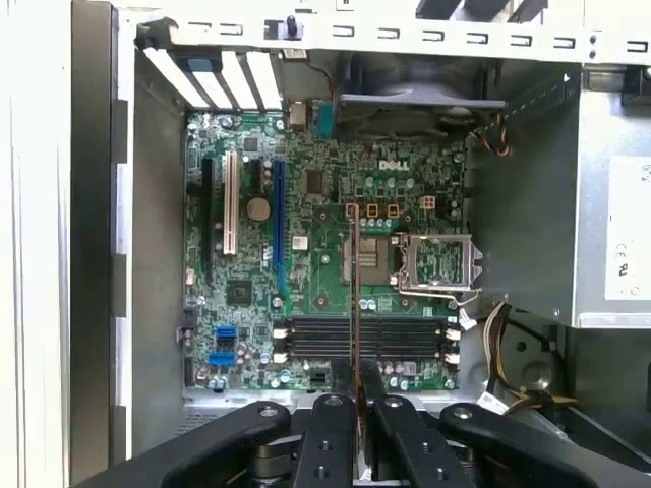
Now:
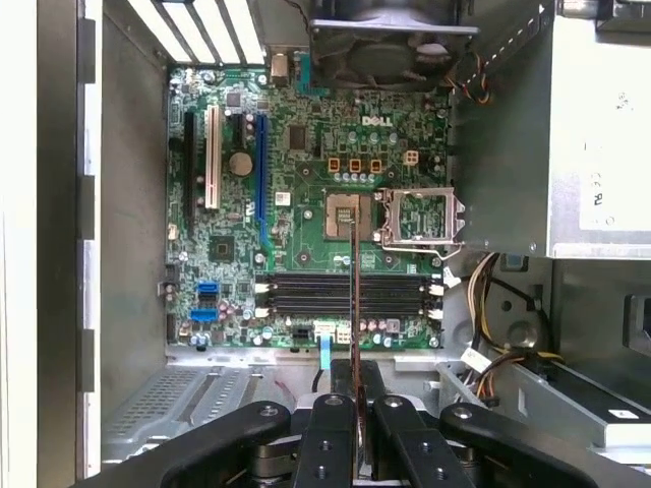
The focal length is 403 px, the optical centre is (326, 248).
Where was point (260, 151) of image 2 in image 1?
[278, 197]
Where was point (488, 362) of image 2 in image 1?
[505, 407]
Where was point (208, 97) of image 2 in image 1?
[225, 141]
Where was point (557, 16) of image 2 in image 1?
[584, 89]
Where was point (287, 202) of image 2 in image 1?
[304, 246]
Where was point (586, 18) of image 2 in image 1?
[612, 91]
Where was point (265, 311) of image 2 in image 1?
[283, 356]
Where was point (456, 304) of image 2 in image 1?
[471, 345]
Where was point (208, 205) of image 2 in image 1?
[226, 251]
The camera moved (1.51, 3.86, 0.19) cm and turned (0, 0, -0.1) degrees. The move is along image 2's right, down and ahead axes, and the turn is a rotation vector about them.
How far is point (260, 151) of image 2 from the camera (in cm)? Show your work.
Same point in image 1: (278, 197)
Lens distortion: small
With the camera's turn undone = (278, 197) rotated by (0, 0, 0.1) degrees = (278, 197)
Parallax in y = 197 - 151 = 46 px
Pixels from centre = 197 - 248 = -51 px
Depth = (focal length × move down - pixels from centre × move ahead) / parallax = (403 × 3.86 - (-51) × 0.19) / 46 = (1555.58 - (-9.69)) / 46 = 1565.27 / 46 = 34.0 cm
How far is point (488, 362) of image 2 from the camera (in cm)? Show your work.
Same point in image 1: (505, 407)
Lens distortion: small
With the camera's turn undone = (505, 407) rotated by (0, 0, 0.1) degrees = (505, 407)
Parallax in y = 407 - 362 = 45 px
Pixels from centre = 407 - 248 = 159 px
Depth = (focal length × move down - pixels from centre × move ahead) / parallax = (403 × 3.86 - 159 × 0.19) / 45 = (1555.58 - 30.21) / 45 = 1525.37 / 45 = 33.9 cm
